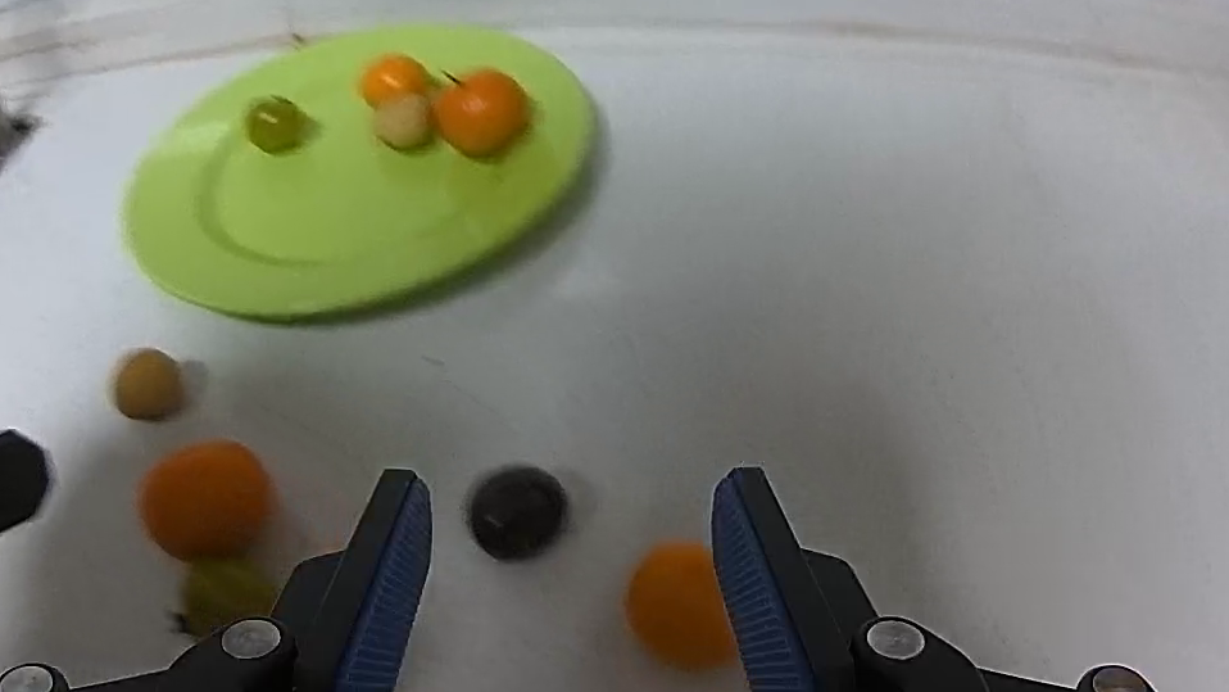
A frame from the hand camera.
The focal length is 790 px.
Operator: Compute the depth of the tan fruit at pixel column 145, row 381 in camera coordinates. Report lengths in cm. Digits only.
Robot: 24.7
Operator: How far does the dark fruit at pixel column 517, row 510 lie from the point of view of this shot? Report lengths in cm. Digits only.
Robot: 20.4
Operator: Could you estimate how far the green fruit at pixel column 226, row 587 is from the camera? Report lengths in cm. Digits only.
Robot: 18.8
Operator: Let me know whether the dark fruit at pixel column 517, row 510 exceeds 1.2cm in width. (Y/N)
Robot: Y
Operator: I want to know how far the green plate at pixel column 302, row 267 is from the dark fruit at pixel column 517, row 510. Report lengths in cm. Digits only.
Robot: 14.9
